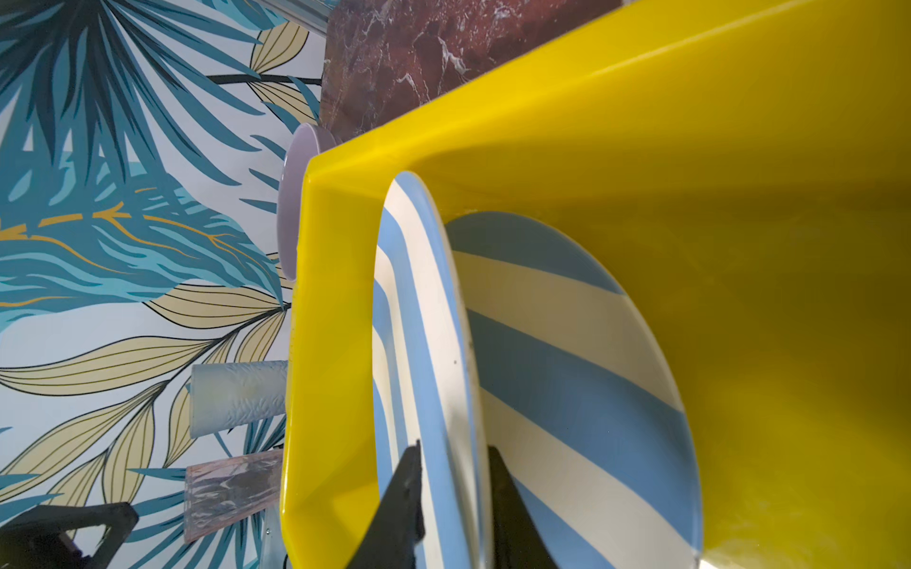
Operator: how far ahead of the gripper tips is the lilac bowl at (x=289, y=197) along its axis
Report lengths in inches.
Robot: 13.2 in
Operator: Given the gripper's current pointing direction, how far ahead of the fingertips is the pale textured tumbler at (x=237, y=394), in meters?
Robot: 0.241 m
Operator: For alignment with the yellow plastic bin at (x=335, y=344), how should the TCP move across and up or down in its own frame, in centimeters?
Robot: left: 7.8 cm, down: 5.7 cm
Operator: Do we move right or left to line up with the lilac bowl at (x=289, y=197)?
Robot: left
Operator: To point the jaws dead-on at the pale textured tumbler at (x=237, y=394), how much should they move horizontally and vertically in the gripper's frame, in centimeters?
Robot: left: 26.1 cm, down: 21.8 cm
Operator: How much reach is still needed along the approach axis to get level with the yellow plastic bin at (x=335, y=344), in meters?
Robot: 0.127 m
